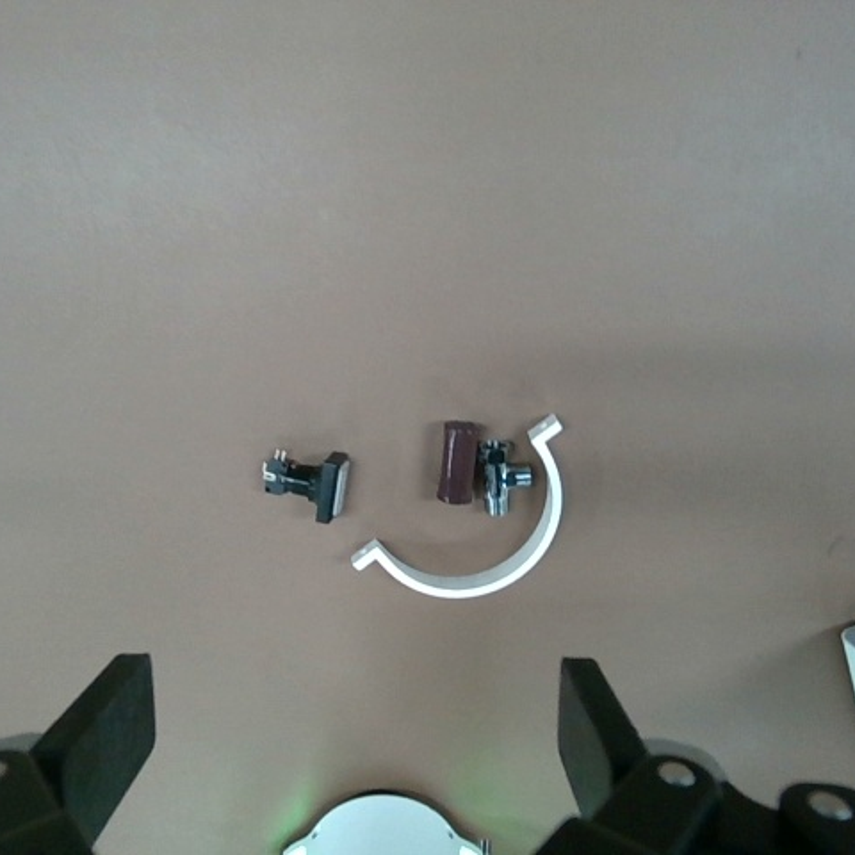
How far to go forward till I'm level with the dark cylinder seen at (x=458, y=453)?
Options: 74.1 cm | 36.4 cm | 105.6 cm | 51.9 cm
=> 36.4 cm
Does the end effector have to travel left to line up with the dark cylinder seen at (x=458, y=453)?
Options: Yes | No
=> No
